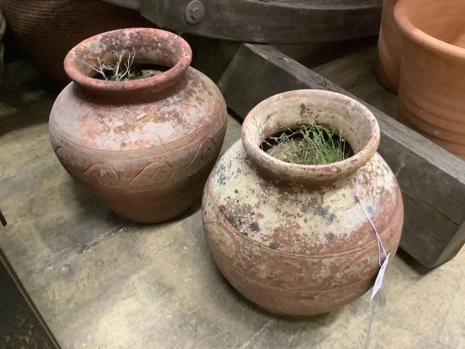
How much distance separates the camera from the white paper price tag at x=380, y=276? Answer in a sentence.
I'd estimate 95.8cm.

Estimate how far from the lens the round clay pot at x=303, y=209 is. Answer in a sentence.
The round clay pot at x=303, y=209 sits about 92.7cm away.

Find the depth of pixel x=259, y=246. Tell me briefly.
About 94.4cm.

